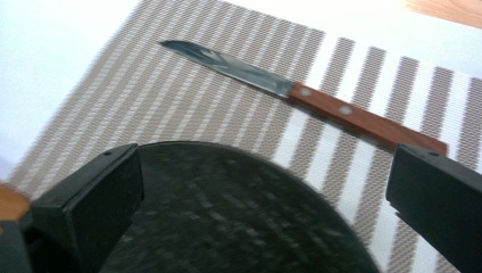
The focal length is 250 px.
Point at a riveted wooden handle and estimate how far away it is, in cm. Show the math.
Pixel: (371, 125)
Edges: (363, 133), (371, 113)
Size in the image = sqrt((371 - 363)^2 + (133 - 113)^2) = 22 px
Real size ≈ 1.3 cm
Distance from the camera = focal length * real size / size in the image = 250 * 1.3 / 22 = 14.8 cm
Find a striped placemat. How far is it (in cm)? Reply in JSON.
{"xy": [148, 98], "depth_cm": 17.0}
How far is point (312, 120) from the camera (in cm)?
15.9
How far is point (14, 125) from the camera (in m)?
0.168
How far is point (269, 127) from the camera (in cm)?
15.9
